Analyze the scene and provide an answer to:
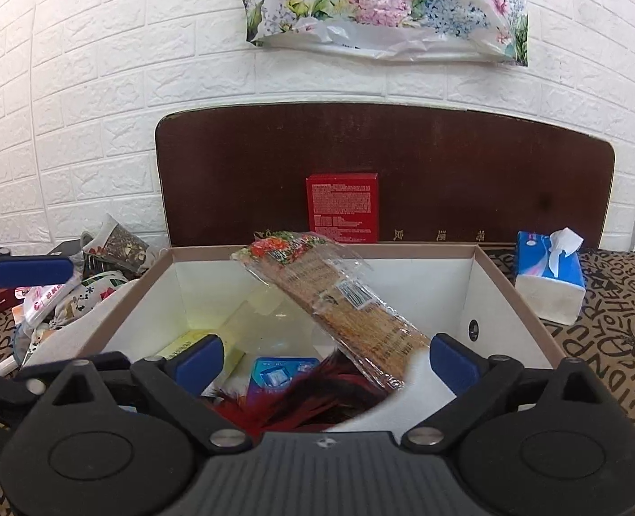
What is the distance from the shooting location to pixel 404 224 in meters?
0.483

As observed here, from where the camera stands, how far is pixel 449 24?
0.351 m

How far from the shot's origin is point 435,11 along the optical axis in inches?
13.45

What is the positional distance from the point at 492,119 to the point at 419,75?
12.5 cm

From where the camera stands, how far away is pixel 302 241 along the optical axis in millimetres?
238

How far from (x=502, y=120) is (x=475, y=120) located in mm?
47

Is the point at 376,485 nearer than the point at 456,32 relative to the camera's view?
Yes

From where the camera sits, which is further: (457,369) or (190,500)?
(457,369)

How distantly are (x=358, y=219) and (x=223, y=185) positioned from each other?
200mm

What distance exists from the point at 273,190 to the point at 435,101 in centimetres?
27.3

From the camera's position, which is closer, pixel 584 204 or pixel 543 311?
pixel 543 311

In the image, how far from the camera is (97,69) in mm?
394

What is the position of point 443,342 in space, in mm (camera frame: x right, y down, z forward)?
(45, 31, 113)

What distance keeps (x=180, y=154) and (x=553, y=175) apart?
587 millimetres

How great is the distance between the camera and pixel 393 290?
0.286 meters

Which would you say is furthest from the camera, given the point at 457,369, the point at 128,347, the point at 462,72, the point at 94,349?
the point at 462,72

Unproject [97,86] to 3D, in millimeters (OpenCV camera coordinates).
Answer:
(-358, -277, 406)

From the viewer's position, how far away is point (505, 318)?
21.4 cm

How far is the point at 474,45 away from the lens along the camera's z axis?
1.188 feet

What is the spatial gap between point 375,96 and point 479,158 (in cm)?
17.6

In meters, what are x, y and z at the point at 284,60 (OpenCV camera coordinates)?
(-0.048, -0.275, 0.408)

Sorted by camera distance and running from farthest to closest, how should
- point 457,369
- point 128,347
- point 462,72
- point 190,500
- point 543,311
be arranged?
point 462,72 → point 543,311 → point 128,347 → point 457,369 → point 190,500

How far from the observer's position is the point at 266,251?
0.214m
